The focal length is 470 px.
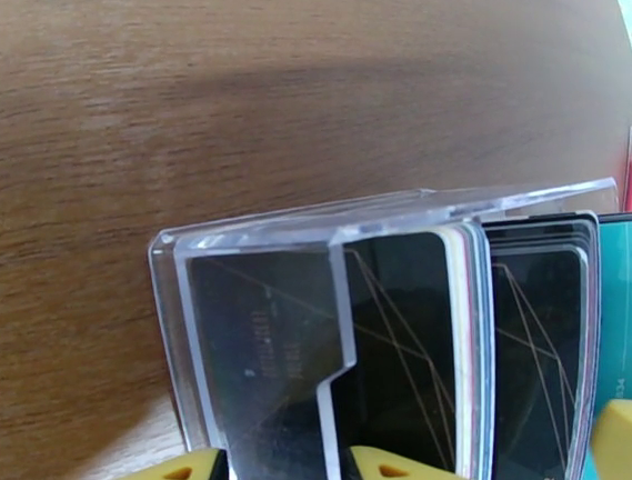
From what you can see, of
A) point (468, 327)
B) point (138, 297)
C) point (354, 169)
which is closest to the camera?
point (468, 327)

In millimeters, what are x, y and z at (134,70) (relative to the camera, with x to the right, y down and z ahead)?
(-42, -40, 99)

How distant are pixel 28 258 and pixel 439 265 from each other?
82 millimetres

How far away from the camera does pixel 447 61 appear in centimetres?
16.7

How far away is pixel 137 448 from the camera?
0.325 feet

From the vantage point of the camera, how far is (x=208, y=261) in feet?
0.328

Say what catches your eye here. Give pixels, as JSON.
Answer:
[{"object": "small clear plastic rack", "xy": [257, 250]}]

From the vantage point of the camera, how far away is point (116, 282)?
0.320ft

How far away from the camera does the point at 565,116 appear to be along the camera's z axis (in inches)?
9.33

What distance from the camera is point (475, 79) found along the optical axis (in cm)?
17.8

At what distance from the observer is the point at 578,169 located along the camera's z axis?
0.245 meters

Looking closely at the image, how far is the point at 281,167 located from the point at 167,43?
0.044 meters

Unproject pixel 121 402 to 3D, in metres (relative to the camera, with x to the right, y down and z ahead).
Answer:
(-0.045, 0.038, 0.097)

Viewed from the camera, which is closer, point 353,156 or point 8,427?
point 8,427

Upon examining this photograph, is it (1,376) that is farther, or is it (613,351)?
(613,351)

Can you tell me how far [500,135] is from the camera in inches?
7.38
